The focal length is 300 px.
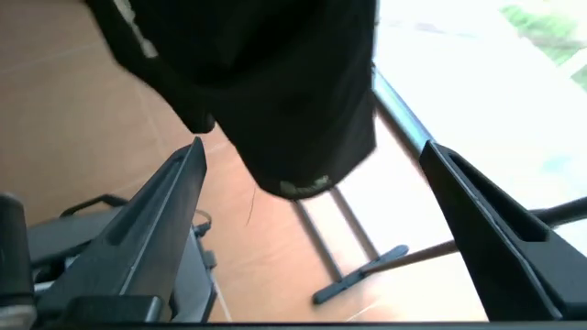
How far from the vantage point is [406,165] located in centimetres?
127.2

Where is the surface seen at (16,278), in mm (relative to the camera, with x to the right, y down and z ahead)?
(-341, 139, 361)

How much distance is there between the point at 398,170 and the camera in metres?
1.262

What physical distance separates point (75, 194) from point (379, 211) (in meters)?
1.194

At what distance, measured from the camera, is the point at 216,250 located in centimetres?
110.6

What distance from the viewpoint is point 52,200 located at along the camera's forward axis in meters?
1.118

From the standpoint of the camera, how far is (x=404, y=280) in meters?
1.097

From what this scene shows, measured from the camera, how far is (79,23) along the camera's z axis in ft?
4.762

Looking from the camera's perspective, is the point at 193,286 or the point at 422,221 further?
the point at 422,221

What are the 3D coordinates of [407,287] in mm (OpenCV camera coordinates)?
(429, 451, 1090)

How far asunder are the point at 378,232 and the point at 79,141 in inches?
50.33

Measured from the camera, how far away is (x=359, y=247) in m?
1.137

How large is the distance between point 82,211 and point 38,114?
2.168 ft

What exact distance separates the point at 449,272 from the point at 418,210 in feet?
0.837

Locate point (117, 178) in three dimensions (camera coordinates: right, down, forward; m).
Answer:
(-0.692, 0.050, 1.168)

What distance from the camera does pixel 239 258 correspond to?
1104 millimetres

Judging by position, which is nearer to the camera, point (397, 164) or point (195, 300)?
point (195, 300)

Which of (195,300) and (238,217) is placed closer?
(195,300)

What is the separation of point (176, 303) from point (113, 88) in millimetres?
1020

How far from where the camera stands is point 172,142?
1236 millimetres

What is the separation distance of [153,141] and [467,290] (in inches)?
53.69
